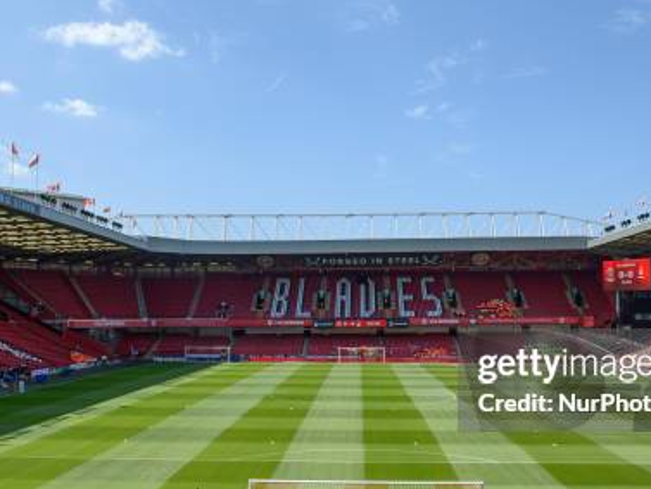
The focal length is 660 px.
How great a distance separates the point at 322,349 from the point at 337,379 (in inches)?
730

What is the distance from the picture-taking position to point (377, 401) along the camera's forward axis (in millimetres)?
34451

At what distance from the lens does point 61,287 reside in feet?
211

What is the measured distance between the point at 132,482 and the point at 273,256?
157 feet

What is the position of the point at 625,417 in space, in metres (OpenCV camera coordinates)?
(12.73, 7.32, 27.07)

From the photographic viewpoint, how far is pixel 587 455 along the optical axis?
22.0m

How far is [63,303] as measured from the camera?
62346mm

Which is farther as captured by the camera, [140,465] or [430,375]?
[430,375]

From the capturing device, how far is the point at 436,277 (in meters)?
69.6

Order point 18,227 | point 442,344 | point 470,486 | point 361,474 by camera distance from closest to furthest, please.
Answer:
1. point 470,486
2. point 361,474
3. point 18,227
4. point 442,344

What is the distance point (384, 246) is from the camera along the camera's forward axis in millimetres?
61991

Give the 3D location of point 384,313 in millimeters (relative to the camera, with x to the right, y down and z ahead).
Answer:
(5883, 6910, 65220)

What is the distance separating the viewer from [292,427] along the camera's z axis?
88.6 ft

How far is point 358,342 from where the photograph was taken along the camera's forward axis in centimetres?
6534

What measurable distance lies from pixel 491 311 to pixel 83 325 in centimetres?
3820

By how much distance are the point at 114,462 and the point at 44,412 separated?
11.7 metres

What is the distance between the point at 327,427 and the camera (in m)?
27.0

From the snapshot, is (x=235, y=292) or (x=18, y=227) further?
(x=235, y=292)

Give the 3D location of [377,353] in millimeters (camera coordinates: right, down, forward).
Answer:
(4981, 10414, 62475)

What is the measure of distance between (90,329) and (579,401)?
52.8 m

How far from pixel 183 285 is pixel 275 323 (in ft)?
40.5

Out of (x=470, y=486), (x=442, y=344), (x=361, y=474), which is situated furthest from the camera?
(x=442, y=344)

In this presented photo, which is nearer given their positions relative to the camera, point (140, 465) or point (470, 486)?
point (470, 486)
